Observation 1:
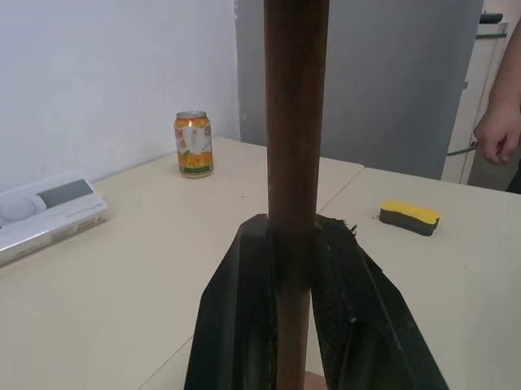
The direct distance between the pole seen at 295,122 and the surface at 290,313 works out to 54 mm.
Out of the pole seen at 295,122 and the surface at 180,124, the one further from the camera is the surface at 180,124.
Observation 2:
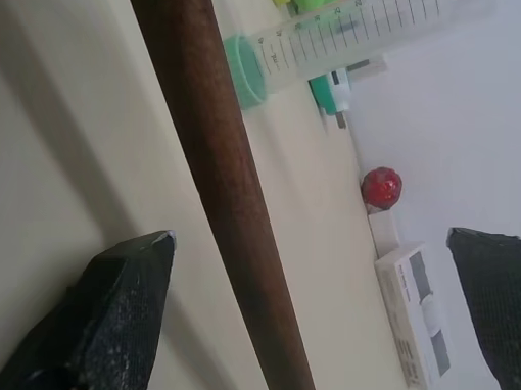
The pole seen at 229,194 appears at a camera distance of 77 mm.
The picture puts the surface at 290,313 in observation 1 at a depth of 91 mm.
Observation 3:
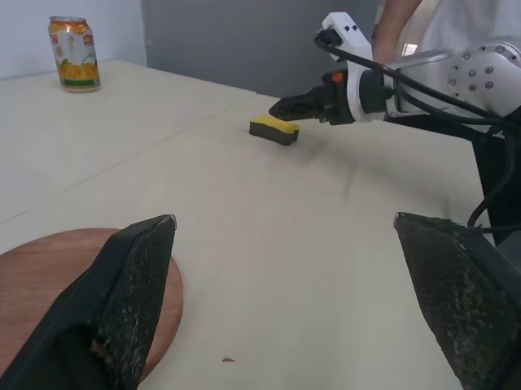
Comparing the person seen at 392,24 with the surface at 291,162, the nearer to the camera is the surface at 291,162.
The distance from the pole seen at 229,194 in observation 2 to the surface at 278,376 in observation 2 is 52 mm.
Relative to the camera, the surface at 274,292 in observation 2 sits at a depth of 88 mm.
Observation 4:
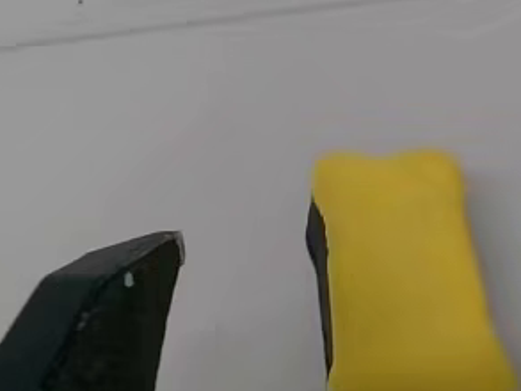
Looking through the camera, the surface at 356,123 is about 199 mm away.
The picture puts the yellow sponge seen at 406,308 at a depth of 138 mm.
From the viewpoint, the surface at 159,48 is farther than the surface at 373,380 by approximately 98 mm.
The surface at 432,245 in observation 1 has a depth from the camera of 374 mm.
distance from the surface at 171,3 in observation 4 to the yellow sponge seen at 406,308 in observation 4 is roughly 147 mm
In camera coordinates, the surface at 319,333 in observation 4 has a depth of 155 mm.
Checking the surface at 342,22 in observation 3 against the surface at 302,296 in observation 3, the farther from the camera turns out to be the surface at 342,22 in observation 3.
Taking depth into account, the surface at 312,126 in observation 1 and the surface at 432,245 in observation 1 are 365 mm apart.
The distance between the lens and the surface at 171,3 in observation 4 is 241 mm.
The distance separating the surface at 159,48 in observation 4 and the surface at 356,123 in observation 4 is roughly 70 mm.
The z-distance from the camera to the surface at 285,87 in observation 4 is 211 mm.
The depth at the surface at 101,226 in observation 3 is 266 mm.
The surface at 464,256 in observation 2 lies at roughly 93 mm from the camera.
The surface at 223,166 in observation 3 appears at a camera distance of 374 mm.
